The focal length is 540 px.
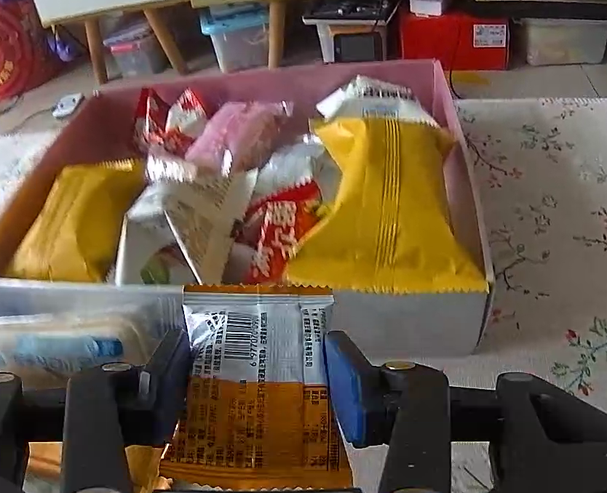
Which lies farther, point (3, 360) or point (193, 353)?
point (3, 360)

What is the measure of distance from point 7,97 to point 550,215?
1435 mm

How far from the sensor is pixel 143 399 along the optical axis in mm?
92

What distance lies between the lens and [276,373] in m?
0.129

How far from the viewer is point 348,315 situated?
0.214 metres

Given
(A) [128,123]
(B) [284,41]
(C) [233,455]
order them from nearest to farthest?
(C) [233,455] < (A) [128,123] < (B) [284,41]

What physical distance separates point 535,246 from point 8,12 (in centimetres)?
138.5

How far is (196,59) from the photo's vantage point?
1.222 metres

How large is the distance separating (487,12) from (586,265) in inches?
34.86

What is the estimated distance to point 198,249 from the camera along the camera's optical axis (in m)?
0.234

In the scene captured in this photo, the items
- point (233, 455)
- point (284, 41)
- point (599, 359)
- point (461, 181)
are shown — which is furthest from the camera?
point (284, 41)

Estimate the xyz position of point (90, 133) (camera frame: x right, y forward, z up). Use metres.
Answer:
(-0.152, 0.361, 0.080)

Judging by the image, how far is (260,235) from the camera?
0.815 feet

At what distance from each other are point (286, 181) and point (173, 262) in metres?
0.074

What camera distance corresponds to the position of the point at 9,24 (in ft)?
3.852

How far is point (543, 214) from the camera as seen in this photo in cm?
28.8

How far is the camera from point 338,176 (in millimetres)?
276

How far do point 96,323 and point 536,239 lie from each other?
0.224 m

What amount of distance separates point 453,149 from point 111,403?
0.236m

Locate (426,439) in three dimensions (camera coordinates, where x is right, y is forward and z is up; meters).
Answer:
(0.018, 0.073, -0.028)

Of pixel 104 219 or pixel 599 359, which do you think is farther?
pixel 104 219

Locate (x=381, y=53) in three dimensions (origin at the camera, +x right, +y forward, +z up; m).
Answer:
(0.141, 0.908, 0.338)

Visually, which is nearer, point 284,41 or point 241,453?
point 241,453
